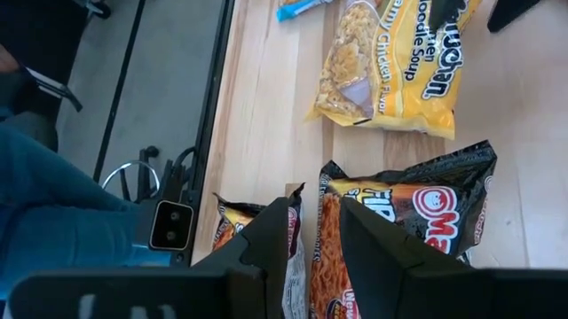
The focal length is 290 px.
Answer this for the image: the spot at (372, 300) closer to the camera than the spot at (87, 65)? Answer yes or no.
Yes
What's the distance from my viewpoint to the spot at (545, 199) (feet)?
0.6
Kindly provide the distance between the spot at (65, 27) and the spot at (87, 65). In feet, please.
0.9
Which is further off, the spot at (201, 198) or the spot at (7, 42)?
spot at (7, 42)
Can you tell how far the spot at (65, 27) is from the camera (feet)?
6.5
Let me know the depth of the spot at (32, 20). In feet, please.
5.9
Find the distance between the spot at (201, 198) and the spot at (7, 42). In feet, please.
7.2
